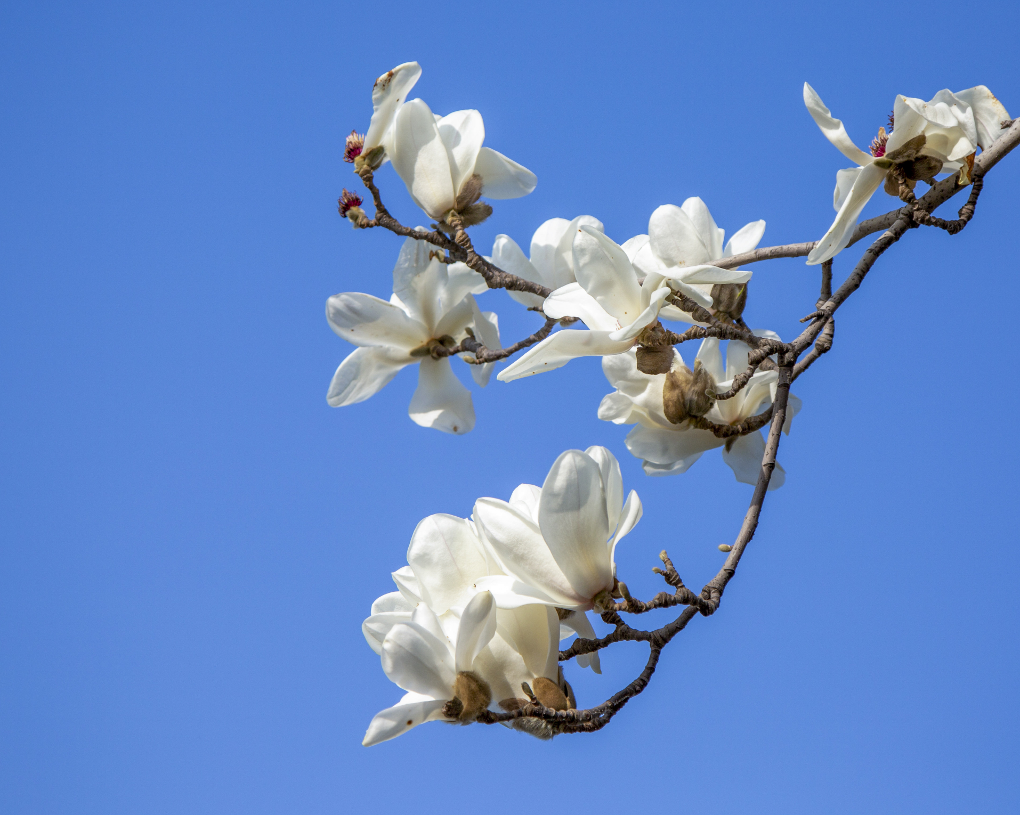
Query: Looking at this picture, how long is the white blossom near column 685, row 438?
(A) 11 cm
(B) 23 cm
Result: (A)
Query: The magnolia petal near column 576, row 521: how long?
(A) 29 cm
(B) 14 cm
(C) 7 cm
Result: (C)
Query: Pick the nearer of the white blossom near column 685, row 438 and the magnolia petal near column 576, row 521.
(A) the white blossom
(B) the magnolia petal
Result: (B)
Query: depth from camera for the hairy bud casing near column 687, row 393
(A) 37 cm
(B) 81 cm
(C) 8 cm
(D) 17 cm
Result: (B)
